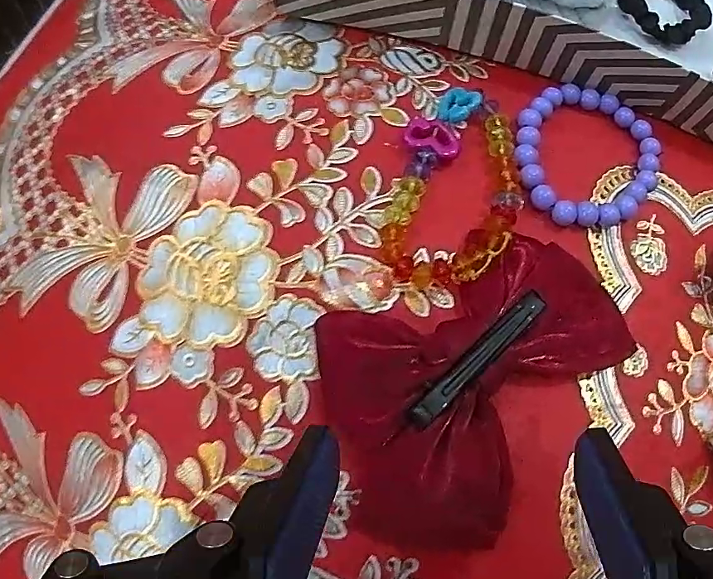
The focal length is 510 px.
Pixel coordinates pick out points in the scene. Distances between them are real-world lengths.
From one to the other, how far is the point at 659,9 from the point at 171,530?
0.34 metres

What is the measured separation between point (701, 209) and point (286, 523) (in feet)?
0.66

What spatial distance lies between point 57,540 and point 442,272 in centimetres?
16.9

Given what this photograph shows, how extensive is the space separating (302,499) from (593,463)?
0.199 feet

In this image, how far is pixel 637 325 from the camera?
0.544 feet

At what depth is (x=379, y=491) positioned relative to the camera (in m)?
0.14

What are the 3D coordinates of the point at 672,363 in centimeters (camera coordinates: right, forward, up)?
(11.5, 16.1, -2.7)

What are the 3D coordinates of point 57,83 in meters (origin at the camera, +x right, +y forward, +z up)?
(-0.154, 0.210, 0.102)

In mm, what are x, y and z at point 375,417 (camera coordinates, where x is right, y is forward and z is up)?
(5, 148, -37)

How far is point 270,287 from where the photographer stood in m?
0.17

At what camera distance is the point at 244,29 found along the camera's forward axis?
21.4cm

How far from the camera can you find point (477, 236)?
0.17m

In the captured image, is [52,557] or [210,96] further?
[210,96]

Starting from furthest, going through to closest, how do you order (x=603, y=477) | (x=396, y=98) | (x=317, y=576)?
(x=396, y=98)
(x=317, y=576)
(x=603, y=477)

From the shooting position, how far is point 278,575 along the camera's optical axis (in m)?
0.07

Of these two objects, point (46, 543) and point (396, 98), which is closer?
point (46, 543)

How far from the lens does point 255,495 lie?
94 millimetres

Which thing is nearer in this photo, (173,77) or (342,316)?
(342,316)

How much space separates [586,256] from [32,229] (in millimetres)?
223

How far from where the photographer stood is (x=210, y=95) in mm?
201

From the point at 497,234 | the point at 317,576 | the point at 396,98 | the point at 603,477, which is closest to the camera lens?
the point at 603,477

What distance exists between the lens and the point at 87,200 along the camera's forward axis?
0.614 feet

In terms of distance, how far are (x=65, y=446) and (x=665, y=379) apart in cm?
22.0
